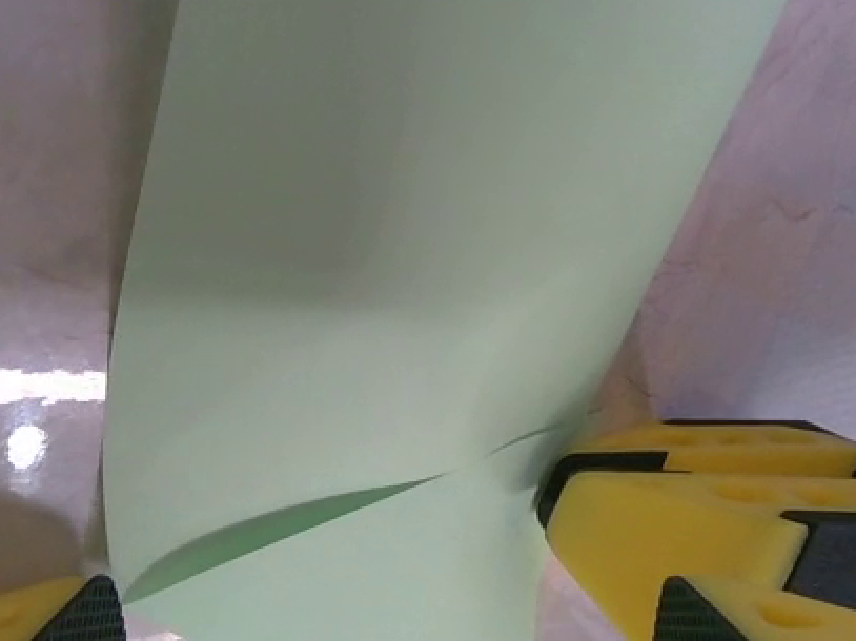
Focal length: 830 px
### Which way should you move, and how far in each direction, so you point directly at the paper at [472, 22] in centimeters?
right 1.0 / up 6.0

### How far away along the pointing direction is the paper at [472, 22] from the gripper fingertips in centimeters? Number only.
3.6

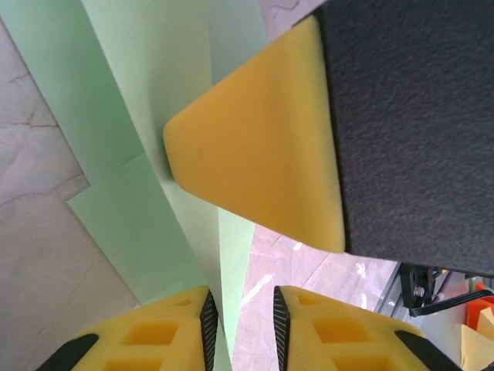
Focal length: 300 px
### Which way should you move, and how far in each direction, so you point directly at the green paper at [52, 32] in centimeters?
left 5.0 / up 7.4

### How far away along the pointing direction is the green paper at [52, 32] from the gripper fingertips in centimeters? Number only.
1.9

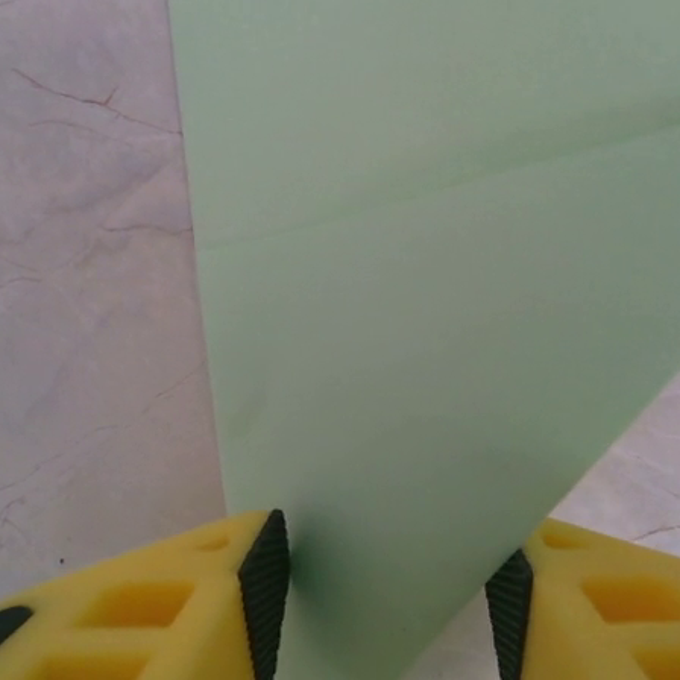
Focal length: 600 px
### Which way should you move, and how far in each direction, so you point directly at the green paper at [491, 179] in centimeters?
right 1.9 / up 4.8

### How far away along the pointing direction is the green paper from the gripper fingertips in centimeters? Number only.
3.7

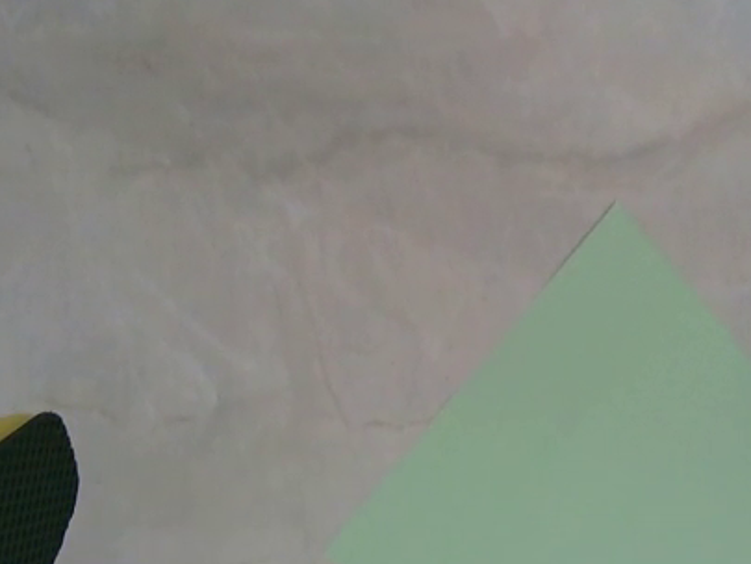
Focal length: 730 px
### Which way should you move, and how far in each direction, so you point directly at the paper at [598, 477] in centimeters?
right 7.5 / down 17.8

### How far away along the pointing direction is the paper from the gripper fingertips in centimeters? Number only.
15.2

